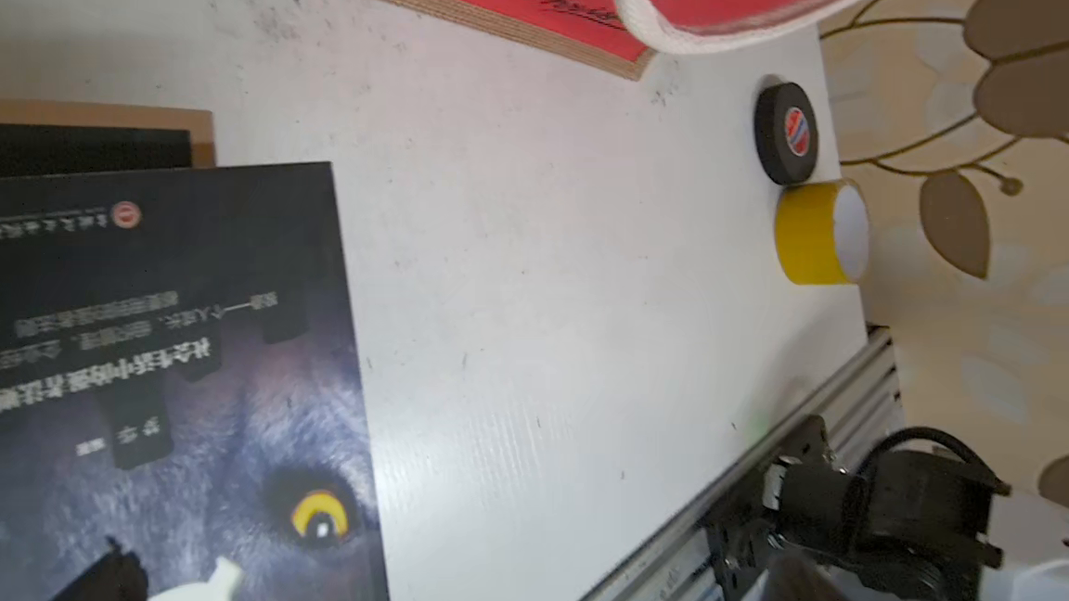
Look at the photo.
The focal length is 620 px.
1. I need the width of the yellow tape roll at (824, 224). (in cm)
Around 8.5 cm, I'd say.
